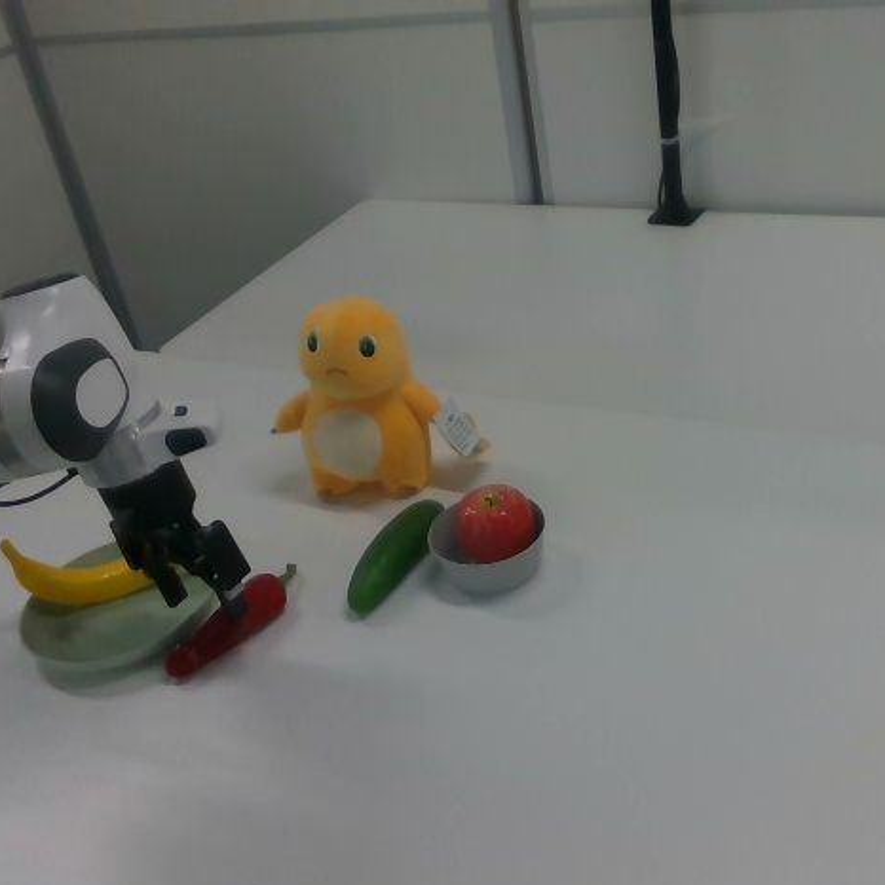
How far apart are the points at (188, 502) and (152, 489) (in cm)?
4.1
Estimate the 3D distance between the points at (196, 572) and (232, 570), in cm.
3.3
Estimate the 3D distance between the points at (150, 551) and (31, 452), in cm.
21.6
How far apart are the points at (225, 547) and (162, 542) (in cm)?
7.0
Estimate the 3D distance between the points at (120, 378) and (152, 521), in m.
0.15
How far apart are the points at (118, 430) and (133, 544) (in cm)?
17.5
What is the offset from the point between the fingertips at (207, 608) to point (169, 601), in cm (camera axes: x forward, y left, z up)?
1.7, 4.2, 0.5
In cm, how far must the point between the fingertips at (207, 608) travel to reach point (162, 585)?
5.2
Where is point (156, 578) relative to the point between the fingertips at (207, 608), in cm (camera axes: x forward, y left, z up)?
0.5, 5.1, 2.9
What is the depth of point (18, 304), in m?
0.92
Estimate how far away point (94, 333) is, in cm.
94.5
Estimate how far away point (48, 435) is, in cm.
86.8
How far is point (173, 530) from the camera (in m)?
1.04
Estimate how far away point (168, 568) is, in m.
1.13
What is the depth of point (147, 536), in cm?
107.5
